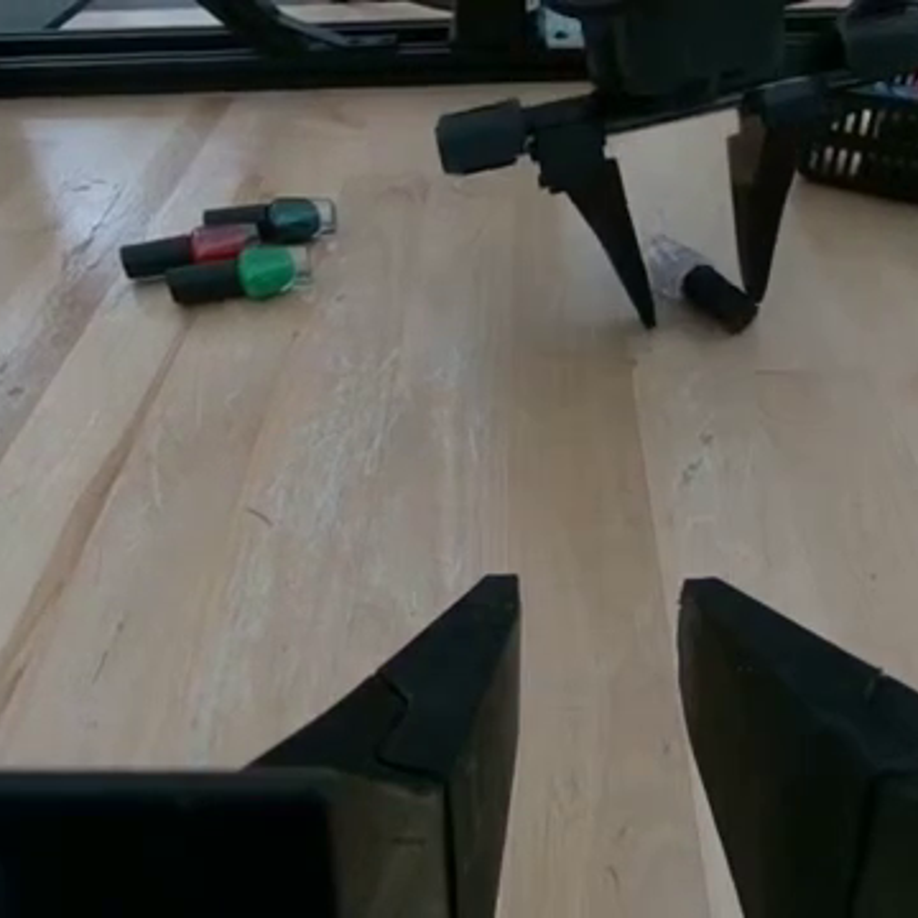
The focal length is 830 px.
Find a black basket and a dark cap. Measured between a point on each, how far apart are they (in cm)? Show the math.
Black basket: at (903, 149), depth ~ 39.1 cm
Dark cap: at (200, 281), depth ~ 36.2 cm
Offset across the image ~ 33.1 cm
Depth offset = 39.1 - 36.2 = 2.9 cm
Straight-line distance = sqrt(offset across the image**2 + depth offset**2) = sqrt(33.1**2 + 2.9**2) = 33.2 cm
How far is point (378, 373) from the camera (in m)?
0.328
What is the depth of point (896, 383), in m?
0.314
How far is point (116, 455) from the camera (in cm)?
30.0
